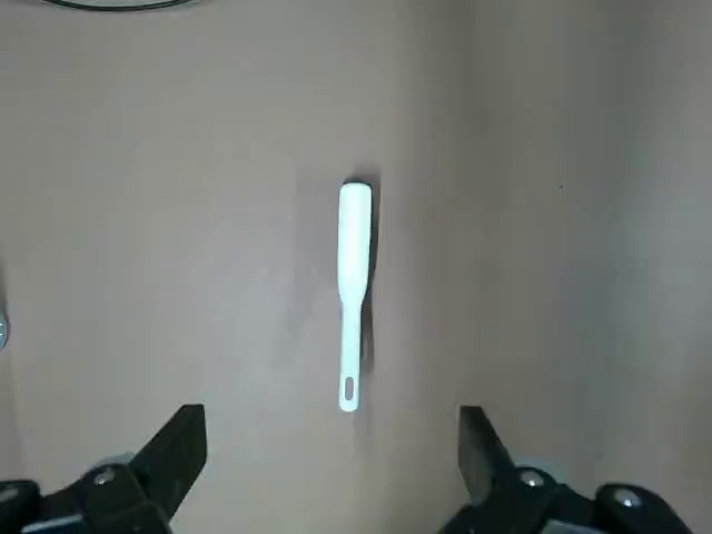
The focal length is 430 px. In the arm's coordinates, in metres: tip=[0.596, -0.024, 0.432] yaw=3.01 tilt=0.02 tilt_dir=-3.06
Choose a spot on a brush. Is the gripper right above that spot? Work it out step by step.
Brush: pixel (353, 292)
Going straight down, the gripper lands at: (350, 276)
Offset right in the image ≈ 0.004 m
Offset up in the image ≈ -0.020 m
Image right, in the arm's axes = (cos(yaw), sin(yaw)) = (cos(3.01), sin(3.01)) = (-0.991, 0.131)
Image up, in the arm's axes = (-sin(yaw), cos(yaw)) = (-0.131, -0.991)
Move = offset right * image right + offset up * image up = 0.004 * (-0.991, 0.131) + (-0.020) * (-0.131, -0.991) = (-0.001, 0.020) m
New position = tip + move = (0.596, -0.024) + (-0.001, 0.020) = (0.595, -0.004) m
Distance to move = sqrt((-0.001)^2 + 0.020^2) = 0.02002 m
Lined up (within 0.02 m)? 0.02002 >= 0.02, so no
